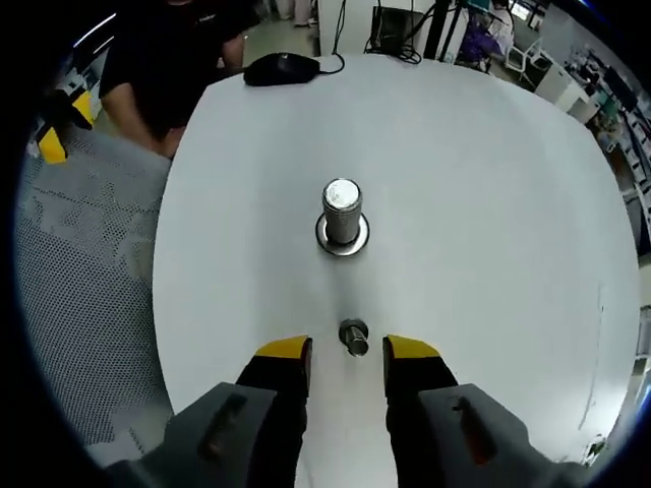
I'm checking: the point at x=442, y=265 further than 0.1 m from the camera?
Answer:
yep
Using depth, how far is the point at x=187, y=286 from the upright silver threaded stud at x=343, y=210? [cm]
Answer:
Roughly 15.9 cm.
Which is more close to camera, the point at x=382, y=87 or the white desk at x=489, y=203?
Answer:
The white desk at x=489, y=203 is closest.
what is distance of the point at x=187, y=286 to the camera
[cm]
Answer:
Maybe 15.8 cm.
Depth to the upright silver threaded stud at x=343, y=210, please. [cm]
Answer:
About 9.8 cm from the camera.
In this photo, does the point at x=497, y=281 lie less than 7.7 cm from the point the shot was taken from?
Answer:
nope
